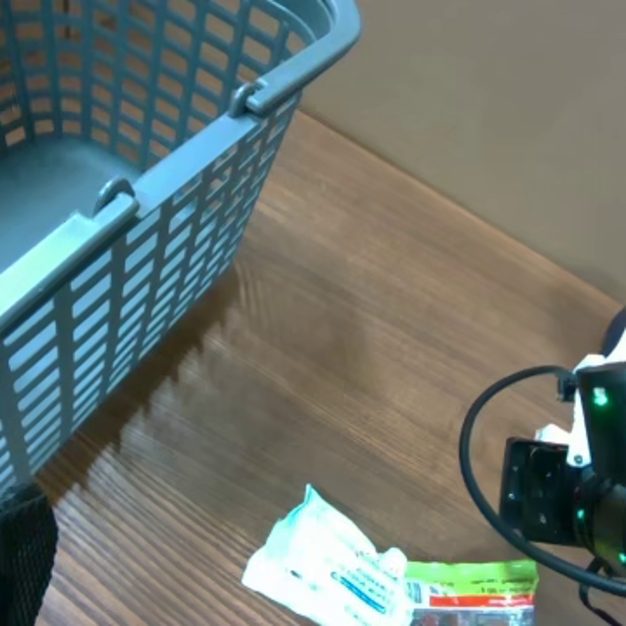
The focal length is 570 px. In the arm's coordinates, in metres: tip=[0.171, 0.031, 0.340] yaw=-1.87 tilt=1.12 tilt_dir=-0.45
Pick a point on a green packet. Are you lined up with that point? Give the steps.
Green packet: at (466, 593)
Where the gripper would land, going straight down: below the image
Offset right in the image ~ 0.205 m
Offset up in the image ~ 0.056 m
Image right, in the arm's axes = (cos(yaw), sin(yaw)) = (cos(-1.87), sin(-1.87)) = (-0.295, -0.956)
Image up, in the arm's axes = (-sin(yaw), cos(yaw)) = (0.956, -0.295)
Move = offset right * image right + offset up * image up = 0.205 * (-0.295, -0.956) + 0.056 * (0.956, -0.295) = (-0.007, -0.212) m
Target = tip + move = (0.171, 0.031) + (-0.007, -0.212) = (0.164, -0.181) m
Distance to move = sqrt((-0.007)**2 + (-0.212)**2) = 0.212 m
Lined up (within 0.02 m)? 0.212 >= 0.02, so no
